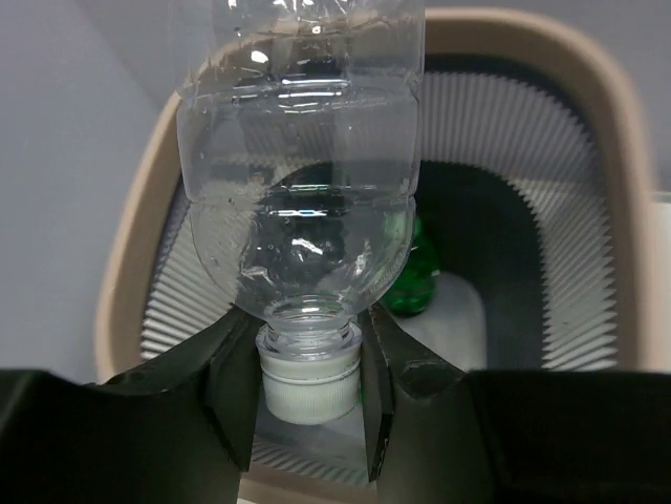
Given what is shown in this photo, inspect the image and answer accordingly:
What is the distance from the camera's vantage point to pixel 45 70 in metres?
0.434

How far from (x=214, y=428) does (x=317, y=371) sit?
0.038 meters

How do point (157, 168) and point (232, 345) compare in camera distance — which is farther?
point (157, 168)

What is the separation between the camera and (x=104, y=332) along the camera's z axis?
0.197 m

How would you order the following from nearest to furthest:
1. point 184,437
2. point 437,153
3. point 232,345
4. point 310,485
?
point 184,437 < point 232,345 < point 310,485 < point 437,153

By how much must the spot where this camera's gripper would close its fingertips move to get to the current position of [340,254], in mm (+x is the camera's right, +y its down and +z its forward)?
(9, -17, -31)

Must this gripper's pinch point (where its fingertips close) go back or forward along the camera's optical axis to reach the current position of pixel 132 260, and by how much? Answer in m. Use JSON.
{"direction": "forward", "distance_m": 0.066}

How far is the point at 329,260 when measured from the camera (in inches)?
4.65

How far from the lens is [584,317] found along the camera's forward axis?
198mm

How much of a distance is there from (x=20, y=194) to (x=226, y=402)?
0.464 metres

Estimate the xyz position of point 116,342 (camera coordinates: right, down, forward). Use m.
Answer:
(-0.103, 0.042, 0.200)

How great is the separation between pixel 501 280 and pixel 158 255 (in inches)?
11.24

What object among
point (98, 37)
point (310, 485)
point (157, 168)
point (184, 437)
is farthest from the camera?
point (98, 37)

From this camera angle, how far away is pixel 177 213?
247mm

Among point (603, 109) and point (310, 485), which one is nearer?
point (310, 485)

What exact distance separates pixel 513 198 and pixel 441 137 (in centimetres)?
6.9

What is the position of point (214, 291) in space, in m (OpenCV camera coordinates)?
(-0.078, 0.024, 0.283)

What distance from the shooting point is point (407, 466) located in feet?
0.203

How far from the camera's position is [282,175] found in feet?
0.421

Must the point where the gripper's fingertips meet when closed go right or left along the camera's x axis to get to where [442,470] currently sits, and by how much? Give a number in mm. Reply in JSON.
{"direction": "right", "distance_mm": 19}

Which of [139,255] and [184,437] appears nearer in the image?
[184,437]

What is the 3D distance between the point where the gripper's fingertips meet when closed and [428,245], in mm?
272

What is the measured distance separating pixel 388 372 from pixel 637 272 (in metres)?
0.137

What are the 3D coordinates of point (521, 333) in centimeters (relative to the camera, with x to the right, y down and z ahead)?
(14.3, 5.7, 30.2)

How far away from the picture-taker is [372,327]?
0.107 meters

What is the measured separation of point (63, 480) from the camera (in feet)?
0.133

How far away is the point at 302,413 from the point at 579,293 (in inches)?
6.57
